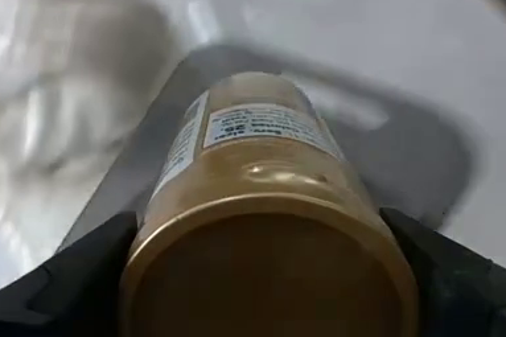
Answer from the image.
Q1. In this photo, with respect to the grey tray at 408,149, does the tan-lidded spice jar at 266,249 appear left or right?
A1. left

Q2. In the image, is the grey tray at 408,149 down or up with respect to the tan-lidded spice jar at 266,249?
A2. up

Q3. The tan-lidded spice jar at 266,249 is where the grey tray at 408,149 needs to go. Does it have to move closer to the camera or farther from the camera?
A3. closer

